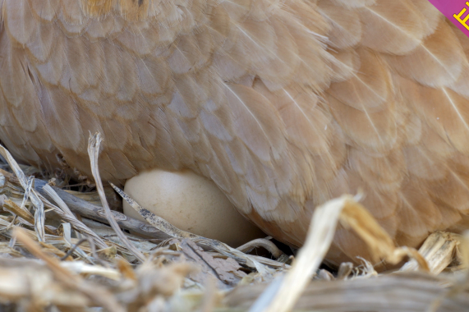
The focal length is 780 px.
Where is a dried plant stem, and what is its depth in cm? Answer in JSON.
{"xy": [101, 195], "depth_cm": 26.4}
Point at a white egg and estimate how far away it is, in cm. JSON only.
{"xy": [190, 206], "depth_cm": 29.7}
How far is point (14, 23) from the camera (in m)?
0.292
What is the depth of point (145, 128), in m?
0.284
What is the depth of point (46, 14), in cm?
28.4
